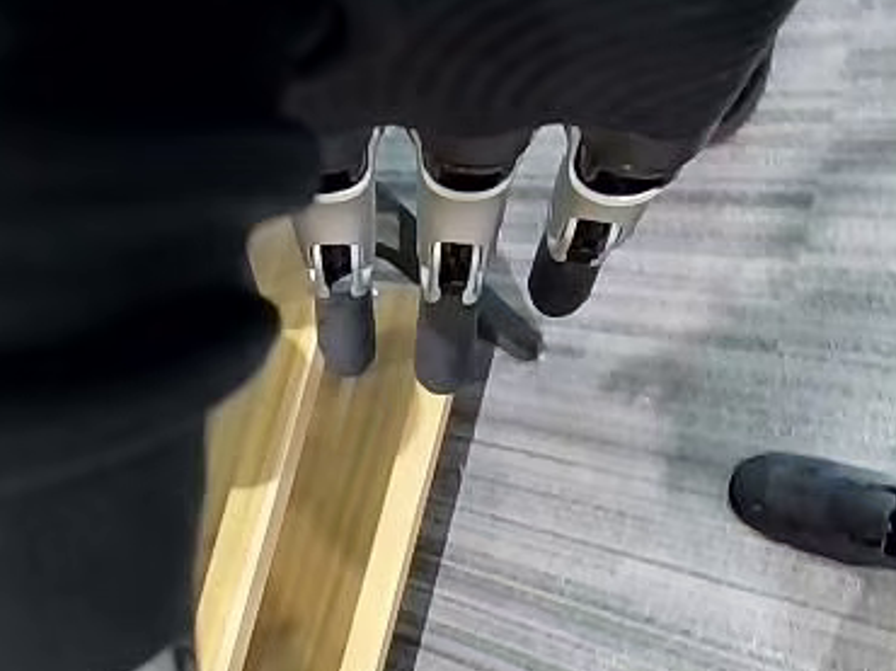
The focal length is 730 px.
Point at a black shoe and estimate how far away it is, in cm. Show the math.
Position in the image: (829, 509)
Opposite edges: (813, 553), (833, 463)
Size in the image = √((833 − 813)² + (553 − 463)²) = 92 px
Real size ≈ 6.2 cm
Distance from the camera = focal length × real size ÷ size in the image = 730 × 6.2 ÷ 92 = 49.2 cm
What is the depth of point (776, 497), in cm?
50.1
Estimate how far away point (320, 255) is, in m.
0.133
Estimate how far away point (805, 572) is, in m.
0.507
